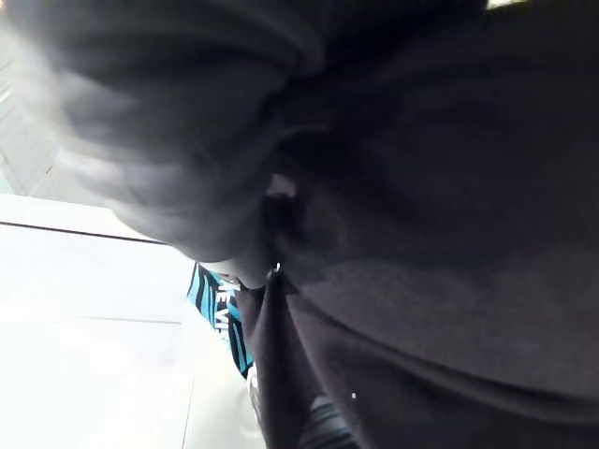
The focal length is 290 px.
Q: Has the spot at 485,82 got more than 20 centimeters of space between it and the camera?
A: no
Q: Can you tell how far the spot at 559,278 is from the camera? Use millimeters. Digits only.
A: 105
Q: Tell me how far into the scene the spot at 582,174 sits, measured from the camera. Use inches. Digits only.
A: 4.1
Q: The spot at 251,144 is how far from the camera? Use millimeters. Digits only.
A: 91
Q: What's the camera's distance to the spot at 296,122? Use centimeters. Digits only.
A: 11.3
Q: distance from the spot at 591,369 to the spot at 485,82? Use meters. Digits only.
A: 0.099
